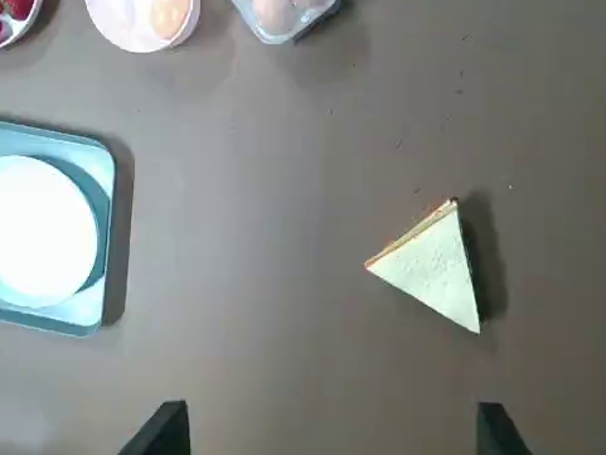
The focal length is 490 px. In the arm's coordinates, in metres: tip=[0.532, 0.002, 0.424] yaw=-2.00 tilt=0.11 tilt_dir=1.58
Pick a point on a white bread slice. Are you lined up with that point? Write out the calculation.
White bread slice: at (425, 264)
Spot straight below the gripper: (391, 226)
Offset right in the picture ≈ 0.037 m
Offset up in the picture ≈ -0.034 m
Picture right, in the arm's axes = (cos(yaw), sin(yaw)) = (cos(-2.00), sin(-2.00)) = (-0.416, -0.909)
Picture up, in the arm's axes = (-sin(yaw), cos(yaw)) = (0.909, -0.416)
Move = offset right * picture right + offset up * picture up = 0.037 * (-0.416, -0.909) + (-0.034) * (0.909, -0.416) = (-0.046, -0.019) m
Target = tip + move = (0.532, 0.002) + (-0.046, -0.019) = (0.486, -0.017) m
Length of the move = sqrt((-0.046)^2 + (-0.019)^2) = 0.050 m
Lined up (within 0.02 m)? 0.050 >= 0.02, so no
